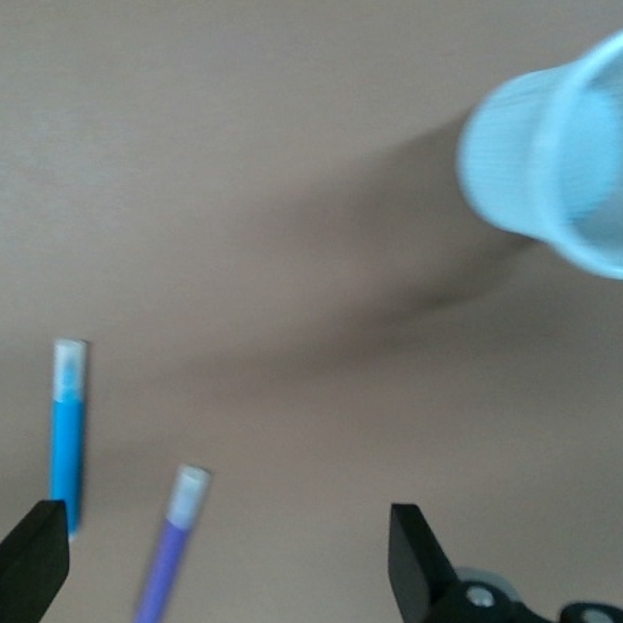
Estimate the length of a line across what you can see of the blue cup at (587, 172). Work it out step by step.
Actual size ~ 7.5 cm
Edge pixels: (587, 52), (587, 270)
Size in the image = 270 - 52 = 218 px
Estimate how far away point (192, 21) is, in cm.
26.8
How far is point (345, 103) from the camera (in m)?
0.277
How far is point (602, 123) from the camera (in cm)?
27.1
